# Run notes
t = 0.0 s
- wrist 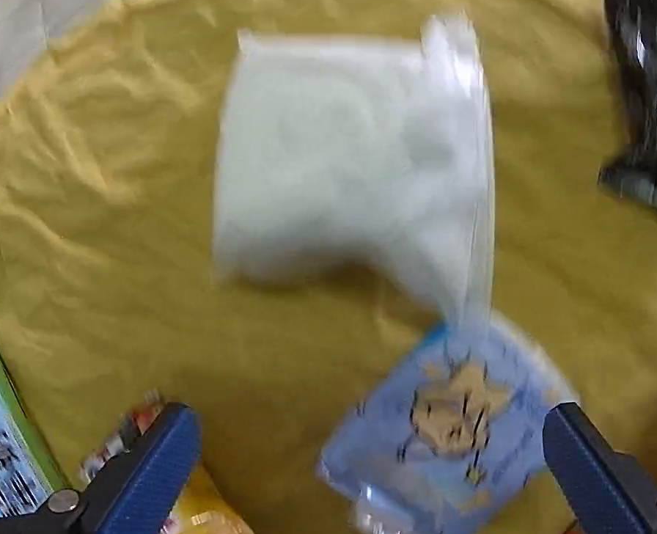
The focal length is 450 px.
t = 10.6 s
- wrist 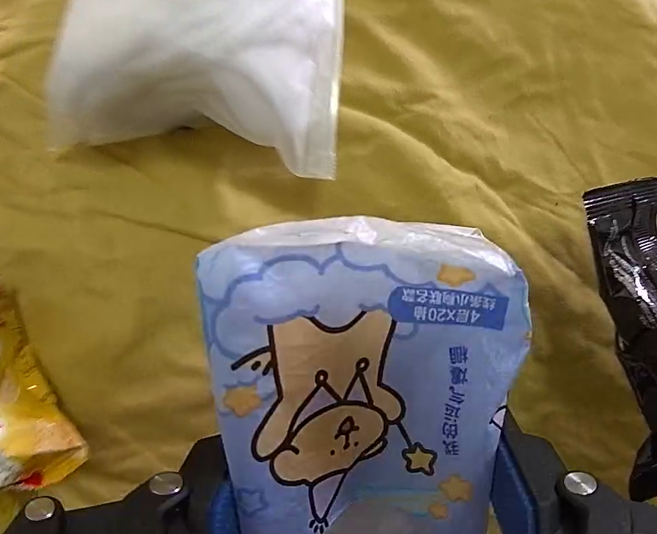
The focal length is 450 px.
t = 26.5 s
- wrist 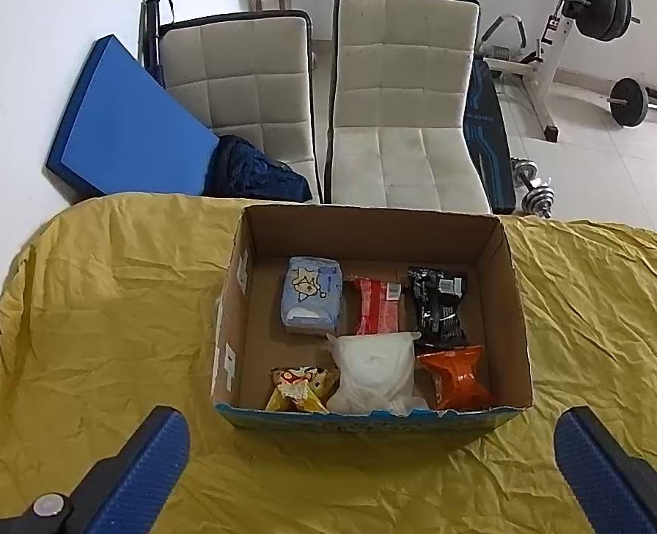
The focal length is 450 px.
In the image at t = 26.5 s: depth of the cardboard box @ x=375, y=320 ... 54 centimetres.
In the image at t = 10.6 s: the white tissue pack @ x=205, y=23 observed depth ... 11 centimetres.
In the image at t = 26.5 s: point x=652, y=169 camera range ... 181 centimetres.
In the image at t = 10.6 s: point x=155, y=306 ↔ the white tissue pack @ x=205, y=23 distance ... 10 centimetres.
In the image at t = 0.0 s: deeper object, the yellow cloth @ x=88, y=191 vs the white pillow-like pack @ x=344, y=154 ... The yellow cloth.
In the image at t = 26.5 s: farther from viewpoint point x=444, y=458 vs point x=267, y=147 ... Point x=267, y=147.
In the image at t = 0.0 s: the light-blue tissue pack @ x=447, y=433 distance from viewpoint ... 16 centimetres.
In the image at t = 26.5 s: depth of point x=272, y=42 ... 92 centimetres.
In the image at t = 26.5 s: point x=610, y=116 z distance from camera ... 203 centimetres.
